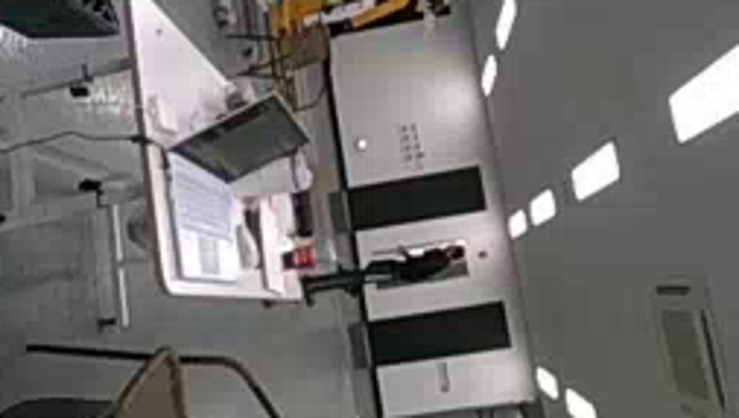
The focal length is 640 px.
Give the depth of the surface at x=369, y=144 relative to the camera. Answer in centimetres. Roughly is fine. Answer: 909 centimetres
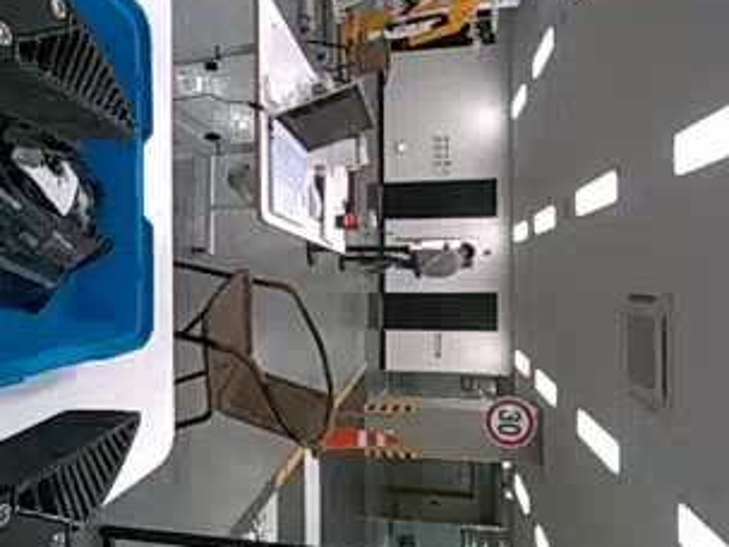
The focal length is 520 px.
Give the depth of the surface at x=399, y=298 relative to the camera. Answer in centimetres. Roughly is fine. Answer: 947 centimetres
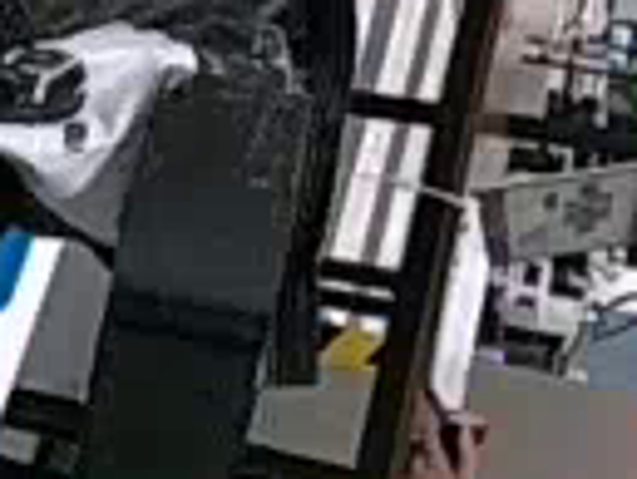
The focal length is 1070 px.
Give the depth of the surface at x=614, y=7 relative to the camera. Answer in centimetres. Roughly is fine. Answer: 930 centimetres
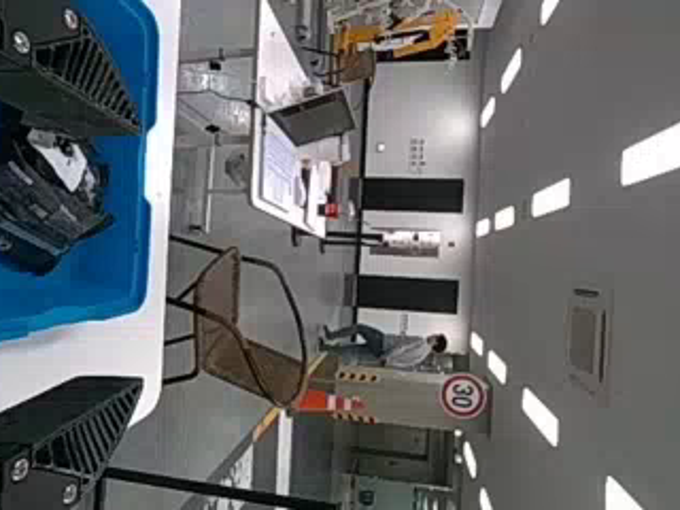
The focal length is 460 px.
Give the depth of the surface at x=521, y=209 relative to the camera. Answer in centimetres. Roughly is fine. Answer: 658 centimetres
